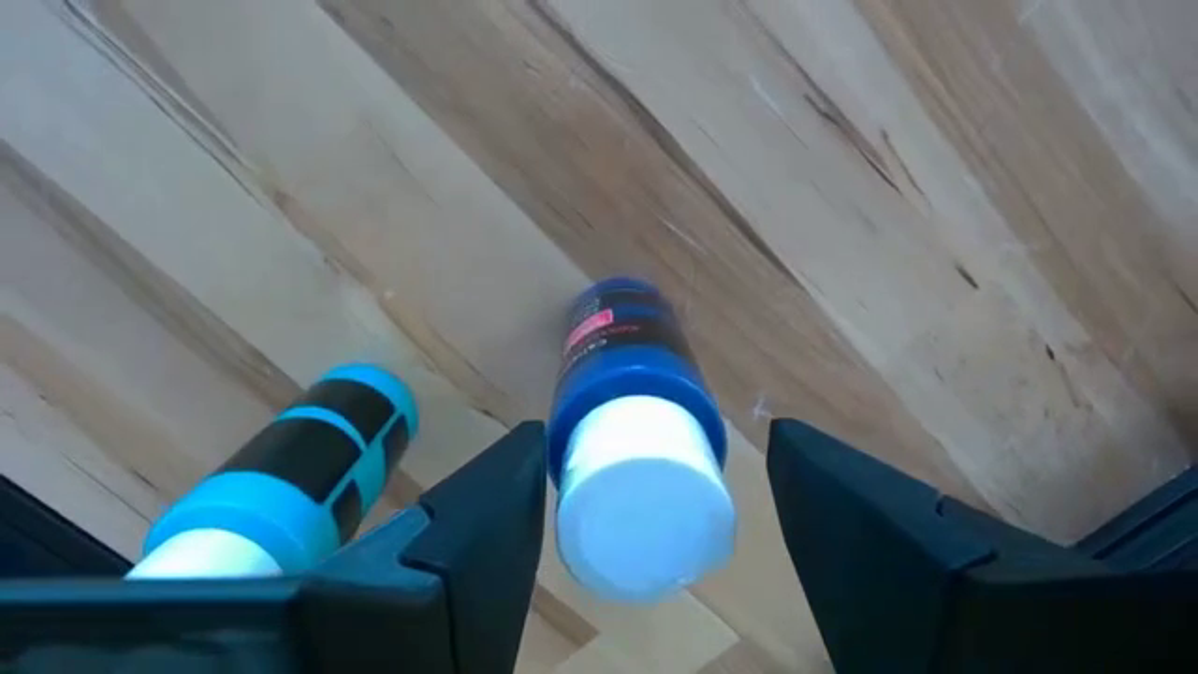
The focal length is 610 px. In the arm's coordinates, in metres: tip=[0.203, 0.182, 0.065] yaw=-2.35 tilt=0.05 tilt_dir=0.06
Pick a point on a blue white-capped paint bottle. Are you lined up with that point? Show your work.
Blue white-capped paint bottle: at (639, 440)
Where the gripper would land: (669, 440)
Offset right in the image ≈ -0.006 m
Offset up in the image ≈ 0.010 m
Image right, in the arm's axes = (cos(yaw), sin(yaw)) = (cos(-2.35), sin(-2.35)) = (-0.703, -0.711)
Image up, in the arm's axes = (-sin(yaw), cos(yaw)) = (0.711, -0.703)
Move = offset right · image right + offset up · image up = -0.006 · (-0.703, -0.711) + 0.010 · (0.711, -0.703) = (0.011, -0.003) m
Goal = tip + move = (0.203, 0.182) + (0.011, -0.003) = (0.214, 0.179) m
Distance to move = √(0.011² + (-0.003)²) = 0.011 m
Lined up (within 0.02 m)? 0.011 < 0.02, so yes
